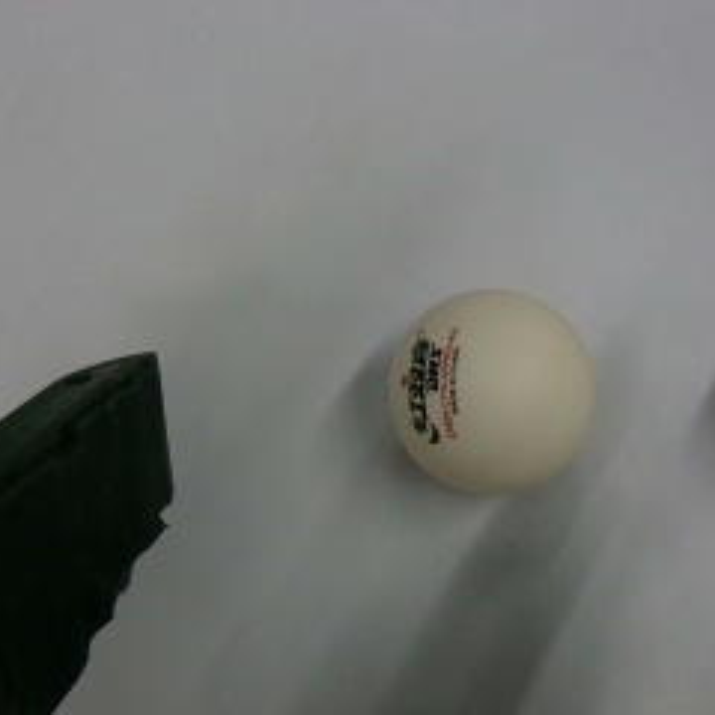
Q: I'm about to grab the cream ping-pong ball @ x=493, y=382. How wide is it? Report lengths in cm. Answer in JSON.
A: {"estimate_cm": 3.8}
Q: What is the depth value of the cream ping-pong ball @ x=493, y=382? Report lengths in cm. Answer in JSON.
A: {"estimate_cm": 11.0}
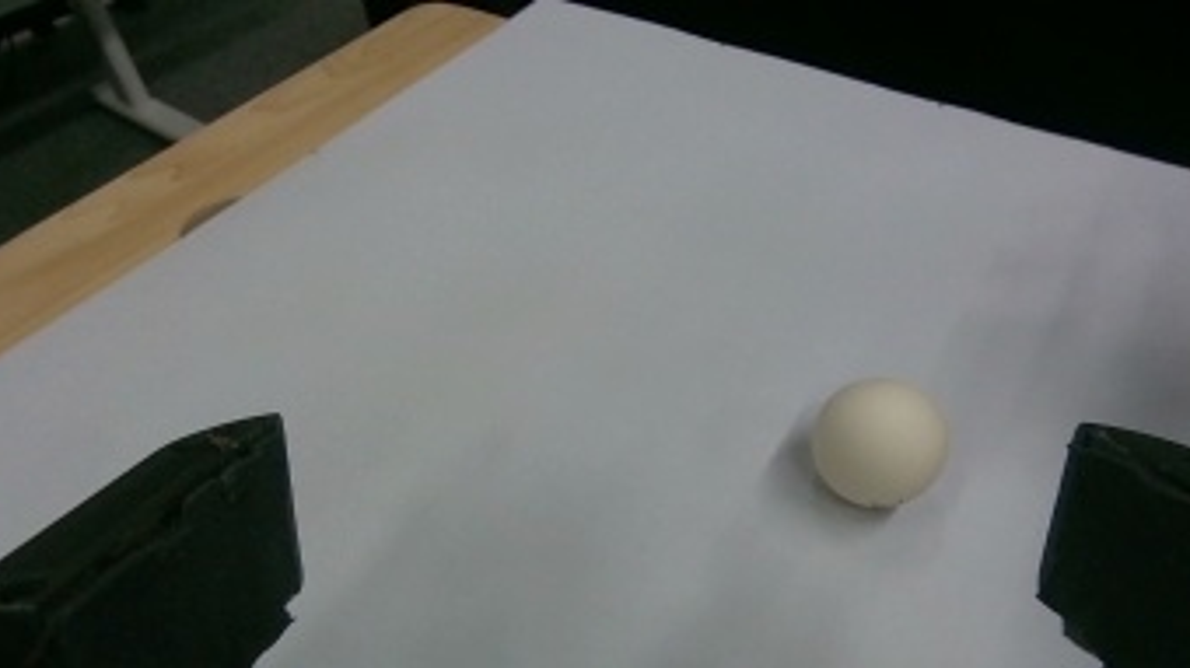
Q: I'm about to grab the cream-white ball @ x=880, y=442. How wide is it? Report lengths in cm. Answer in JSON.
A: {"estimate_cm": 3.8}
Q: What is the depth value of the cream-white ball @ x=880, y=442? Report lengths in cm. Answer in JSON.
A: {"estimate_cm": 21.8}
